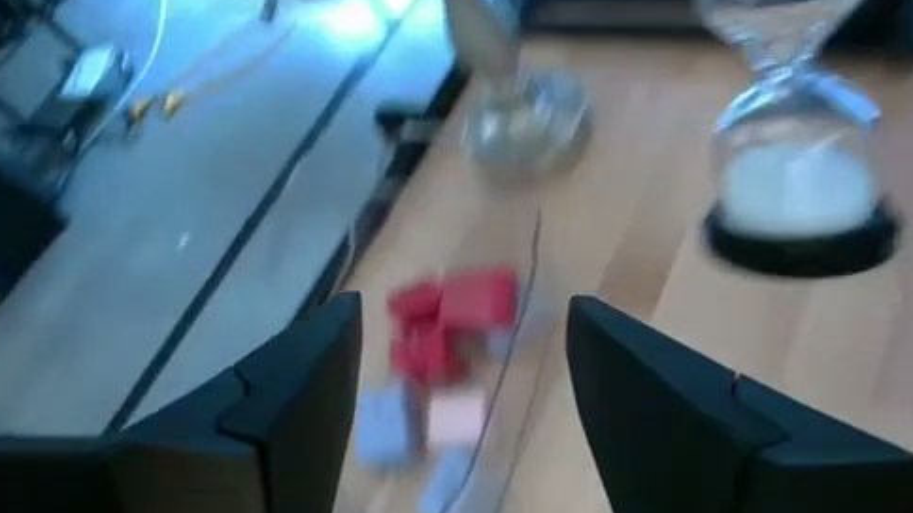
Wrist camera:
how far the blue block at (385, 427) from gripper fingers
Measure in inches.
15.5in.

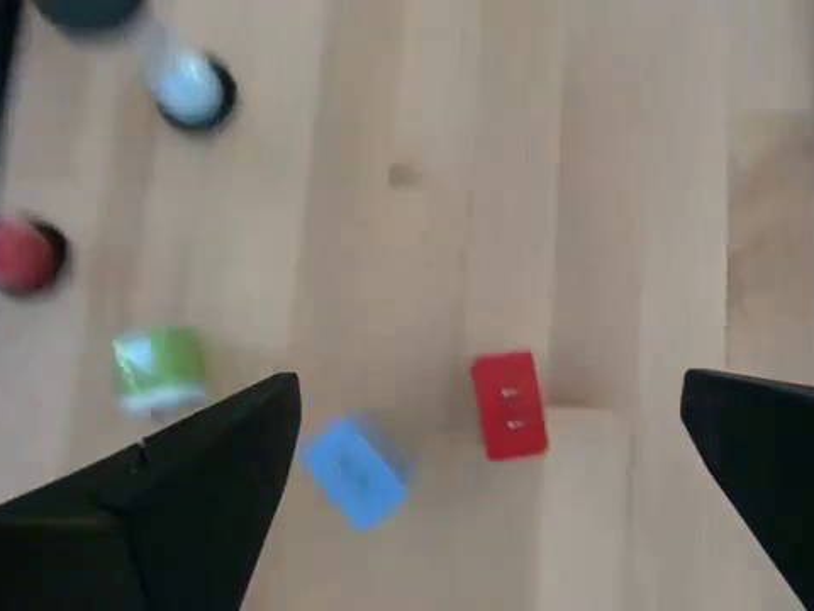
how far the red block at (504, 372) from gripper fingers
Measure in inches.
5.4in.

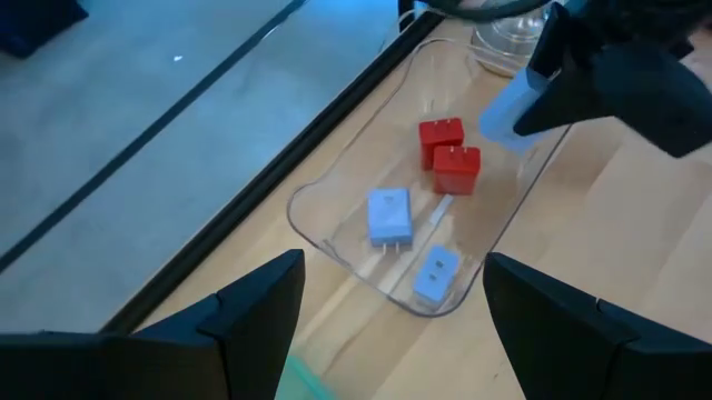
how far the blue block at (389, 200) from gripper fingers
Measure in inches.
10.9in.

